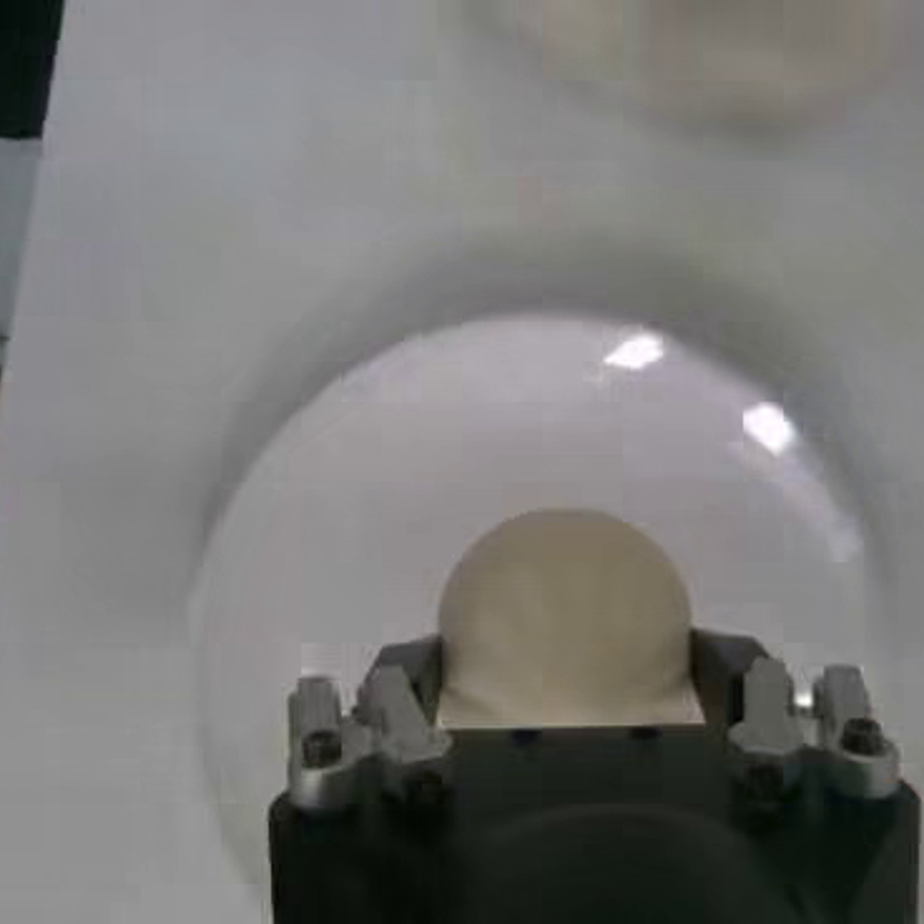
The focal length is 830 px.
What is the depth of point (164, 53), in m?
0.374
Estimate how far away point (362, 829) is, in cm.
14.8
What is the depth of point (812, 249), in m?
0.413
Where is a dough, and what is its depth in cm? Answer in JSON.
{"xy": [568, 621], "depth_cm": 22.7}
